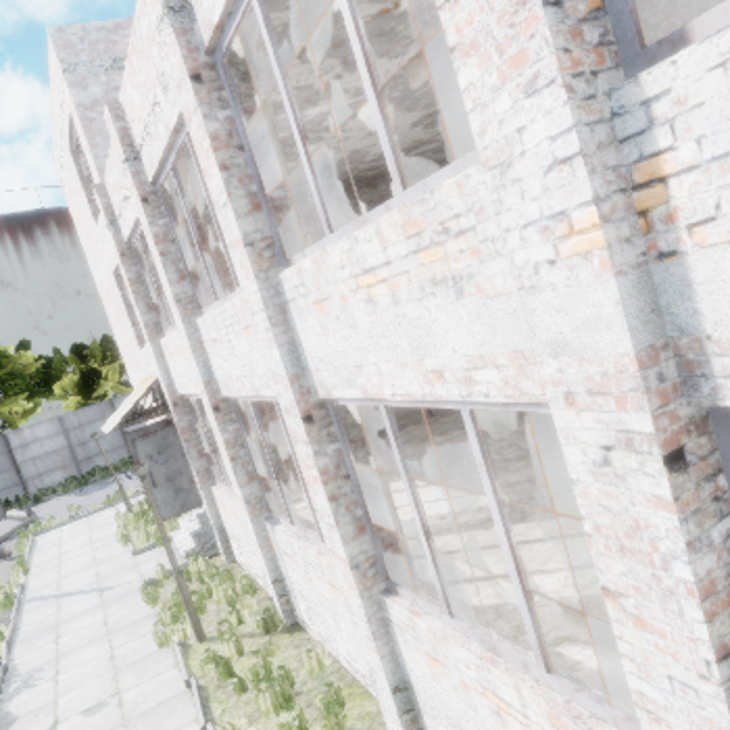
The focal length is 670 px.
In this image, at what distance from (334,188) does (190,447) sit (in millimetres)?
7589

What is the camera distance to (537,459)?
12.1 m

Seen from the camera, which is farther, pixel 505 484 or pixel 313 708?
pixel 505 484

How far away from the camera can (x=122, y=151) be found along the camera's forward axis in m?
10.6

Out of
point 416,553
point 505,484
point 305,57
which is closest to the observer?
point 305,57

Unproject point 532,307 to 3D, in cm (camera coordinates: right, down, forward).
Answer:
(78, -26, 312)

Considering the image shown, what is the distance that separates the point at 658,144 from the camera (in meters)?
2.52

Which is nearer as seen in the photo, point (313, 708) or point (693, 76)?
point (693, 76)

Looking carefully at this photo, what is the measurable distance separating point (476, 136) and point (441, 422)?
1478 cm

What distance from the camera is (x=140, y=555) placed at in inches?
719

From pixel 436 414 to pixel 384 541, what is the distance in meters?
11.5

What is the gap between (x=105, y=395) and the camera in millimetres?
43488

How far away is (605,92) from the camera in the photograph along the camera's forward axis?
104 inches

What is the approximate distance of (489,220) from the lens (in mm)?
3518

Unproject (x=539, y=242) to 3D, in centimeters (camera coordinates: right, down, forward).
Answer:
(76, -53, 295)

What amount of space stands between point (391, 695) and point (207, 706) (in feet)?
12.3

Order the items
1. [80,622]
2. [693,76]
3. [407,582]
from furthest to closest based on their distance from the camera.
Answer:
[80,622]
[407,582]
[693,76]

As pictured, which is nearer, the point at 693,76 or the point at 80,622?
the point at 693,76

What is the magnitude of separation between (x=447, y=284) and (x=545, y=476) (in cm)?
784

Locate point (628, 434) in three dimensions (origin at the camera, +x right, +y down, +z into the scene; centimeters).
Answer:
(111, 30, 283)

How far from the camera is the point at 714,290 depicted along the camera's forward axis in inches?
98.6

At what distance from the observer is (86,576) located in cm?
1788

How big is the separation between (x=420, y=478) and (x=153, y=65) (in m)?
8.54
